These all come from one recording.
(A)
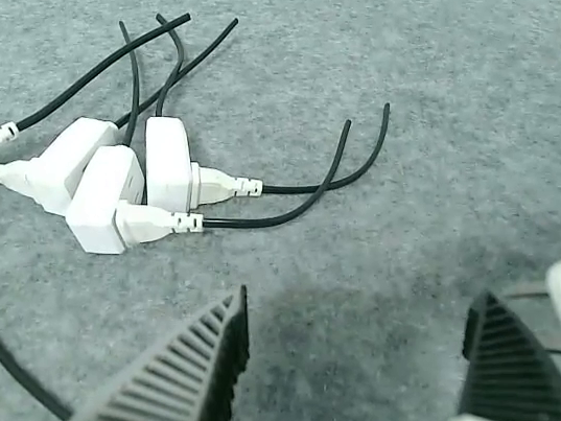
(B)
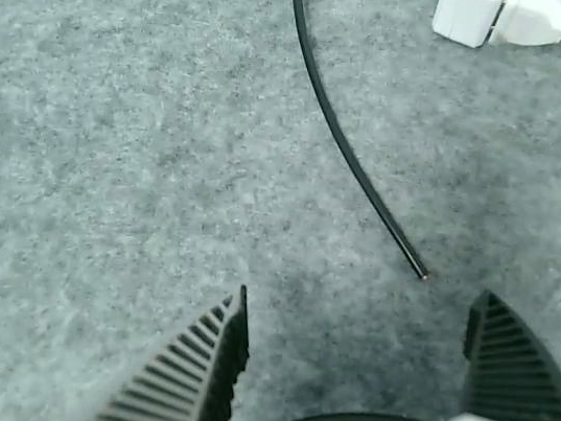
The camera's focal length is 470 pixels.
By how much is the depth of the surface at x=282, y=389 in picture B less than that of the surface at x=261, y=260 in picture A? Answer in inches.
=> 1.0 inches.
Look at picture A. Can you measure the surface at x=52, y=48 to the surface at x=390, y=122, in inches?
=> 6.9 inches.
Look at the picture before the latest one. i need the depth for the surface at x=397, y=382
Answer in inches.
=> 6.8 inches.
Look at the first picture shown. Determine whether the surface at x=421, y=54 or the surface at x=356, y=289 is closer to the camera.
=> The surface at x=356, y=289.
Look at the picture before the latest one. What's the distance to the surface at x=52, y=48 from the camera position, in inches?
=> 9.7 inches.
